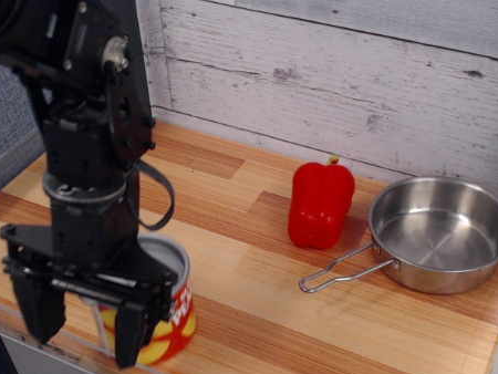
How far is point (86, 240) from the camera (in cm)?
33.6
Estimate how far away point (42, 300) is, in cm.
37.6
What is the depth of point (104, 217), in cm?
33.0
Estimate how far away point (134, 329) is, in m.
0.35
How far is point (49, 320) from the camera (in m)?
0.39
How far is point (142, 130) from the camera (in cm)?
32.5
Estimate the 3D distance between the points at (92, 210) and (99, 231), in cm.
1.2
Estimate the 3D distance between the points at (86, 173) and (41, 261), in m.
0.08
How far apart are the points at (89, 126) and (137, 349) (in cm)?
12.6
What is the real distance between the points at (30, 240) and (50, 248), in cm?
1.3
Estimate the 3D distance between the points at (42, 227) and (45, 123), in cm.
8.0
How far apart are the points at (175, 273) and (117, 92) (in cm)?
10.1
